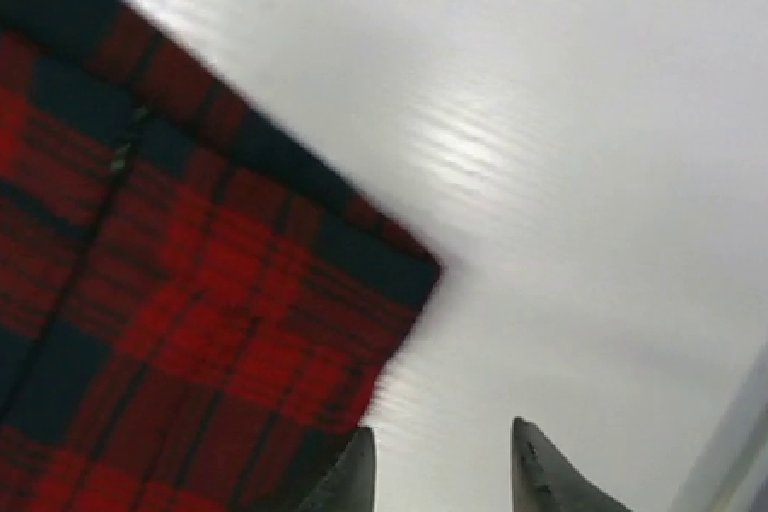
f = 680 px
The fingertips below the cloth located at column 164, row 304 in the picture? yes
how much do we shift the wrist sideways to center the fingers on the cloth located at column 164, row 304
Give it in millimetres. left by 93mm
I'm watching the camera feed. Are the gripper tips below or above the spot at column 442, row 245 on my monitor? below
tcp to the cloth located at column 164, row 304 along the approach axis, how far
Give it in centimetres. 7.3cm
